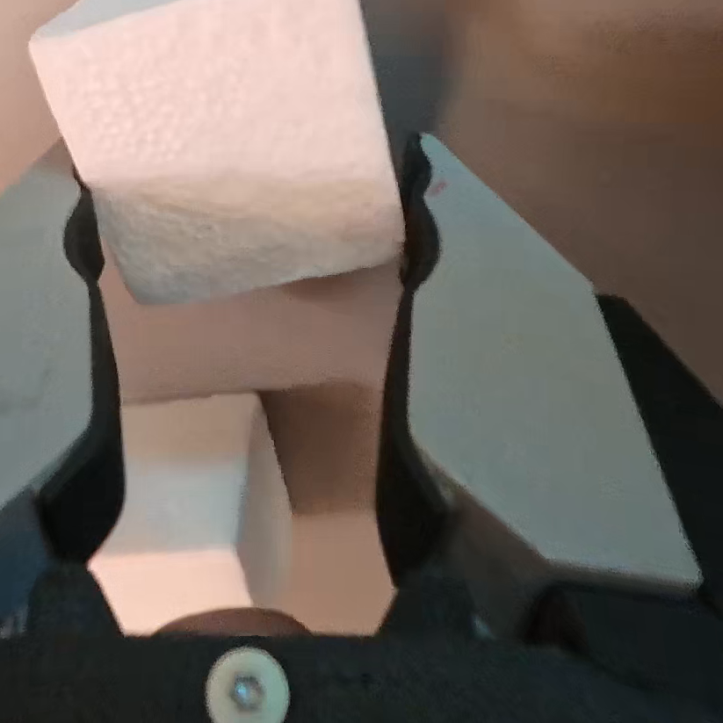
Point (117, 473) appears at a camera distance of 3.1 inches.
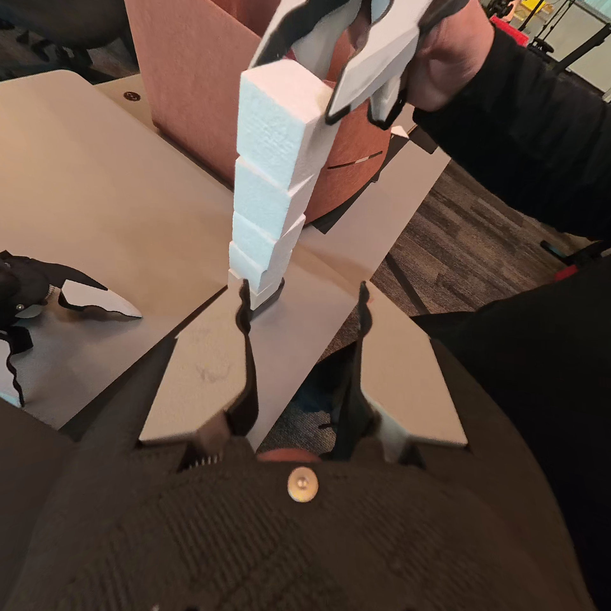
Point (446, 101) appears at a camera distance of 9.3 inches.
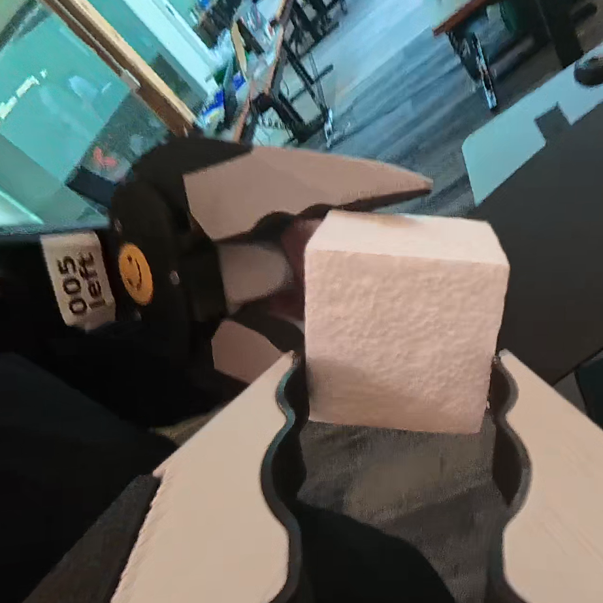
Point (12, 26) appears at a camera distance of 215.8 inches.
